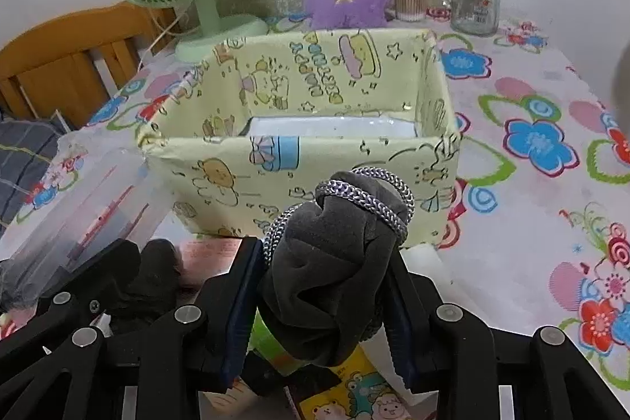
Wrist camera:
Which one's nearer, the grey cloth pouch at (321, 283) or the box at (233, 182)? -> That's the grey cloth pouch.
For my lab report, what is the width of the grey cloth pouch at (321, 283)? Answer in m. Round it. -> It measures about 0.03 m.
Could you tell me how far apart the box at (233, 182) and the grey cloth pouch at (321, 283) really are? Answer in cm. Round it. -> Around 13 cm, point to point.
